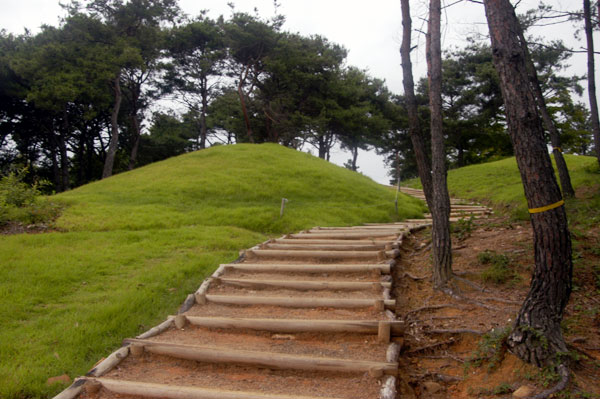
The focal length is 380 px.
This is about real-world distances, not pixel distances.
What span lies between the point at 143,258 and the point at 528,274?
251 inches

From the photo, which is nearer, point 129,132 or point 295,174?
point 295,174

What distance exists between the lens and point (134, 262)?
708 centimetres

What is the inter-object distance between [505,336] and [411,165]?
36.3 metres

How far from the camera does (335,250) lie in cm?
700

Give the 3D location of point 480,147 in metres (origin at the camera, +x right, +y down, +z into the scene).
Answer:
(15.13, -4.36, 32.25)

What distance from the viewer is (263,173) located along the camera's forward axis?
608 inches

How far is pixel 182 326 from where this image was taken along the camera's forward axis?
4.53 metres

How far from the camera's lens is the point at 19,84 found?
23328 millimetres

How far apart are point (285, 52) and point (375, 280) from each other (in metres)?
22.2

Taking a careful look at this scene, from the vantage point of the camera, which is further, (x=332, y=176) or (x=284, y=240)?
(x=332, y=176)

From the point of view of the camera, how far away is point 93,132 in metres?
29.9

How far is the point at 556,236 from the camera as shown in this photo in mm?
3145

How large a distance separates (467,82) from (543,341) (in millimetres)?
31224

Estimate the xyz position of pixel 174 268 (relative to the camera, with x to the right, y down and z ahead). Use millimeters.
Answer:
(-2164, 1190, 6633)

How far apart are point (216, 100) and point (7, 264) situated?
23.3 m

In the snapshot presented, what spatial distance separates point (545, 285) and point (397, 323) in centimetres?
140

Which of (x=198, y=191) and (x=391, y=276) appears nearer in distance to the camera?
(x=391, y=276)

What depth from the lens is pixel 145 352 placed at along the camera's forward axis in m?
3.97

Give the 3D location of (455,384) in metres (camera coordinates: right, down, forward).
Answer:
(1.32, 1.57, 3.26)

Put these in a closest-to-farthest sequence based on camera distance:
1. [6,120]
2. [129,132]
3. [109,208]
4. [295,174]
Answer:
[109,208]
[295,174]
[6,120]
[129,132]

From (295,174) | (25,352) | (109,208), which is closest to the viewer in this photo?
(25,352)

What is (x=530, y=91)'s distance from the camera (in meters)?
3.30
